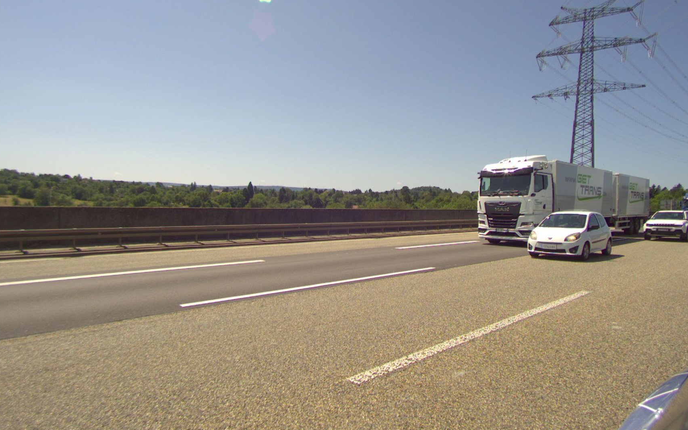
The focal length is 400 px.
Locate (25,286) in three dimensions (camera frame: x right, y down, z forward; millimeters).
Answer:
(-6016, 1305, 7365)

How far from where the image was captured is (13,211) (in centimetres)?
1210

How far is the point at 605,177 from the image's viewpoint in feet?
71.4

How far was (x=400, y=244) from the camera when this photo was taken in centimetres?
1721

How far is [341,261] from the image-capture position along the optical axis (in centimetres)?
1117

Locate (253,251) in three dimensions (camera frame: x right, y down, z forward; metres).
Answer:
(-3.16, 1.22, 13.87)

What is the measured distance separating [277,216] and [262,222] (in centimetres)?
80

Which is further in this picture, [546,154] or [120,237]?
[546,154]

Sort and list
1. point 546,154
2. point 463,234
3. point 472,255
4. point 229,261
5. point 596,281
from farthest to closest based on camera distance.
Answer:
1. point 463,234
2. point 546,154
3. point 472,255
4. point 229,261
5. point 596,281

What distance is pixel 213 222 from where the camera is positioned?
16504 millimetres

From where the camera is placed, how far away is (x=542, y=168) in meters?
16.5

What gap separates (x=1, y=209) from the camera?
11882 mm

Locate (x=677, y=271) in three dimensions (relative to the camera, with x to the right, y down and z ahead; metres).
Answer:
(7.99, 1.29, 9.89)

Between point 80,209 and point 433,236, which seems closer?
point 80,209

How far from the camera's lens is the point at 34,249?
39.3 feet

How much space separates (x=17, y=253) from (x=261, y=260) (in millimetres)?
7048

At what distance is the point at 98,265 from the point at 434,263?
8822mm

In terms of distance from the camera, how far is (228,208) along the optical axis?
17.0 meters

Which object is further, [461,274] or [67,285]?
[461,274]

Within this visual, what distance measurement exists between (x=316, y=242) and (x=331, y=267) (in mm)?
7431

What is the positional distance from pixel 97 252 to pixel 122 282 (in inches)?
214

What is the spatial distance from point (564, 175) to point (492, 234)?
418 centimetres

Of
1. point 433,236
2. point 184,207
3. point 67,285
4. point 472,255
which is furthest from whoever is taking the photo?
point 433,236
